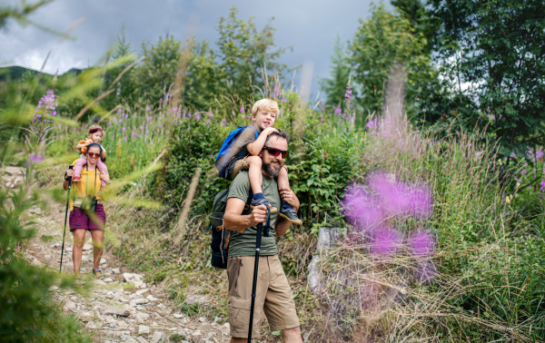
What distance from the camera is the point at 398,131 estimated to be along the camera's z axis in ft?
15.9

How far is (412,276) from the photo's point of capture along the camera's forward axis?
12.0ft

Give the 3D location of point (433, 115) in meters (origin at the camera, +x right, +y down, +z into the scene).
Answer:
(2.99, -1.04, 6.63)

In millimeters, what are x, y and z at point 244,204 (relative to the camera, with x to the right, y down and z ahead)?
(-200, 239, 2578)

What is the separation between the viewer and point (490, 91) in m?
5.93

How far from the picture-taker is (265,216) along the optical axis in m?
2.42

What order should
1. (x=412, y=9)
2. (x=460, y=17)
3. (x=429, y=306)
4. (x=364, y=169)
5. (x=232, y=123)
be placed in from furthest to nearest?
(x=412, y=9), (x=460, y=17), (x=232, y=123), (x=364, y=169), (x=429, y=306)

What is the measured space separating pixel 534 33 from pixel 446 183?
360cm

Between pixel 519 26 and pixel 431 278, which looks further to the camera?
pixel 519 26

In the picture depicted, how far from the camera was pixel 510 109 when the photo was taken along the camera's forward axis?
5695 mm

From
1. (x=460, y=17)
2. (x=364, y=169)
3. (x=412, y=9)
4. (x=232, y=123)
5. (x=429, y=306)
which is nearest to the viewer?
(x=429, y=306)

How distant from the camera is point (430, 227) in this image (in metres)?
3.99

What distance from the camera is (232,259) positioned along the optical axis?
2.61m

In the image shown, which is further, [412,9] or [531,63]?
[412,9]

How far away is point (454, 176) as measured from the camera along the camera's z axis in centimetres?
430

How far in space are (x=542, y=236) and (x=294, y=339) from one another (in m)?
2.43

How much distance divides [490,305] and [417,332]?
2.30ft

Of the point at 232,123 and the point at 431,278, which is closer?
the point at 431,278

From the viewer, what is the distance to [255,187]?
2568 millimetres

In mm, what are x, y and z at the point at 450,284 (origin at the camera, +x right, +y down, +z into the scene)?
(1689, 1075, 3396)

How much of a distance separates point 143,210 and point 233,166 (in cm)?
363

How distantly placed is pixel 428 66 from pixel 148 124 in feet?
30.2

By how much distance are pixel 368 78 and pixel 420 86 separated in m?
6.33
